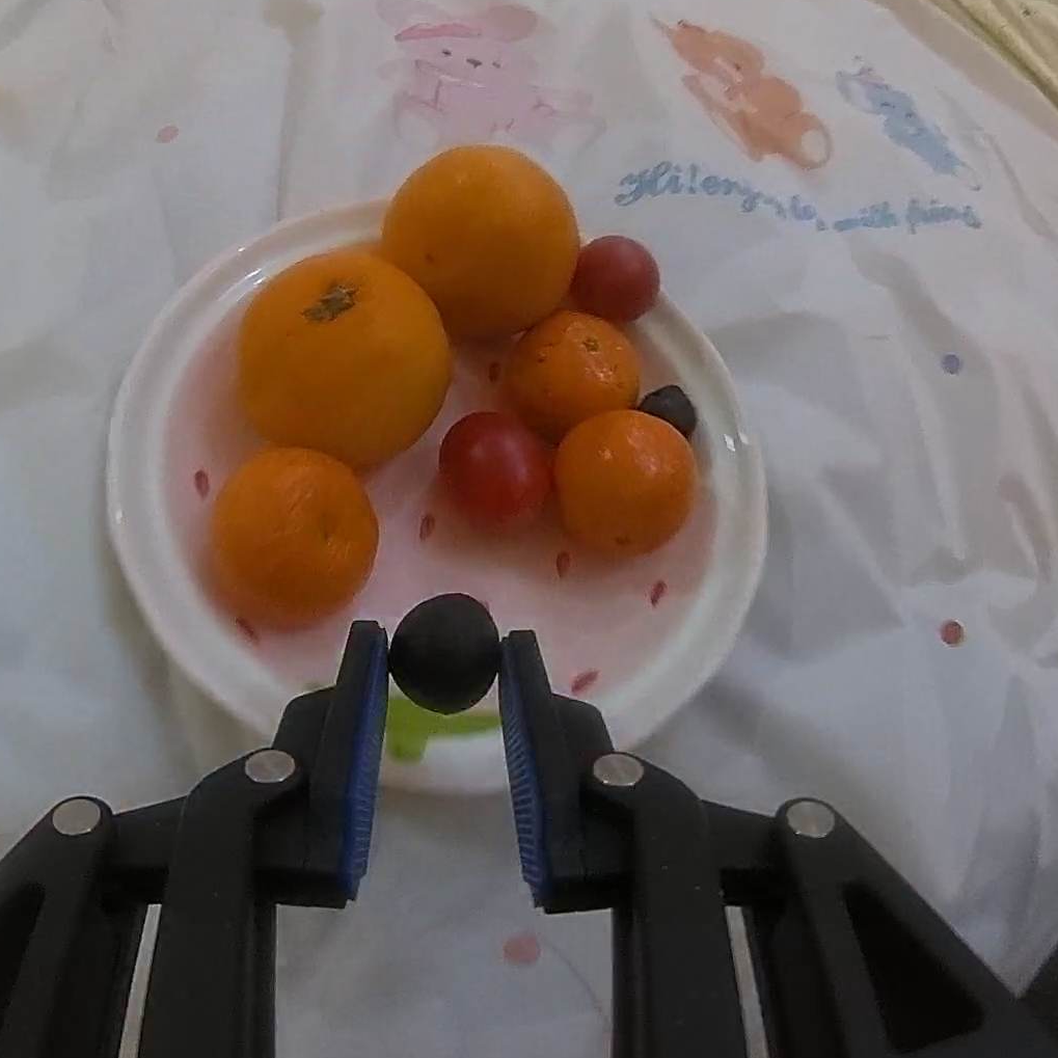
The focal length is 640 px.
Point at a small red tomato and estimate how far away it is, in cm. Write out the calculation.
Position in the image: (496, 468)
Opposite edges: (451, 426), (538, 513)
Size in pixels = sqrt((538 - 451)**2 + (513 - 426)**2) = 123 px
True size ~ 3.5 cm
Depth = focal length * true size / size in pixels = 640 * 3.5 / 123 = 18.2 cm
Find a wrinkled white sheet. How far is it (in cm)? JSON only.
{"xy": [133, 46], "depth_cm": 24.5}
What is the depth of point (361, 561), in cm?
16.0
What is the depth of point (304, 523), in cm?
15.2
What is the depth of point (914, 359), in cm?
23.3
